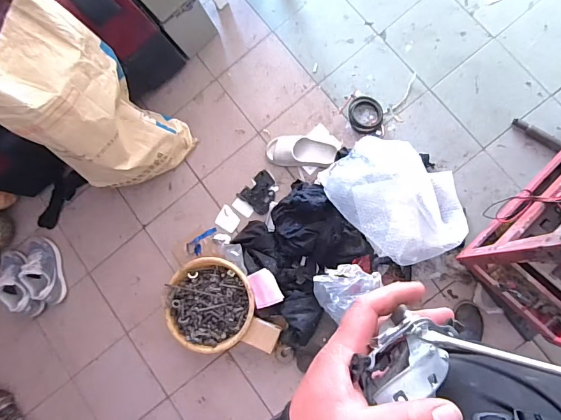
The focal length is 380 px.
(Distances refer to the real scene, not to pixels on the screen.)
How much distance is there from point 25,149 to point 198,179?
2.053ft

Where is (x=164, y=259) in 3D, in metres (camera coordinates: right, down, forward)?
(-0.453, 0.199, 1.576)

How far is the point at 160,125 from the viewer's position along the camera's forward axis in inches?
58.52

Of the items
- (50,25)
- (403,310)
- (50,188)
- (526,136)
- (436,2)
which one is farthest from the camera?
(50,188)

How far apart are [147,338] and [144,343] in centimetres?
2.0

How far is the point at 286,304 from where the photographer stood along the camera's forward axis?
1.35m

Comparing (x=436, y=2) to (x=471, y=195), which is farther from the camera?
(x=436, y=2)

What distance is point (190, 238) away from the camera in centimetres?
153.8

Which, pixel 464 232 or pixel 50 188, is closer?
pixel 464 232

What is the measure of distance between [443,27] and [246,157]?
2.942ft

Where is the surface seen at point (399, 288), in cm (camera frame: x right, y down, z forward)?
(9.3, 6.1, 28.8)

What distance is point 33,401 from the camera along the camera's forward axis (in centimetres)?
157.6

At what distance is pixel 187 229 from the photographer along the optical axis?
5.091 feet

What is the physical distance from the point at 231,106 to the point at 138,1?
444mm

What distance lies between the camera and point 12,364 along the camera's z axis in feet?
5.37

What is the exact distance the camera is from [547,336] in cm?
103.8

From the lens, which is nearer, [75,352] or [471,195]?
[471,195]

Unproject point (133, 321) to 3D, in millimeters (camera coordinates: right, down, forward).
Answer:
(-569, 443, 1560)

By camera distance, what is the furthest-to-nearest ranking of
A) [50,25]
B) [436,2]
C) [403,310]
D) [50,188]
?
[50,188] → [436,2] → [50,25] → [403,310]

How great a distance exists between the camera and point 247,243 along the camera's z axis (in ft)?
4.58

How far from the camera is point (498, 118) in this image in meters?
1.33

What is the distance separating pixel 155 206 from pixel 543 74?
153.1 centimetres

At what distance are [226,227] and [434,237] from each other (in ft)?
2.53
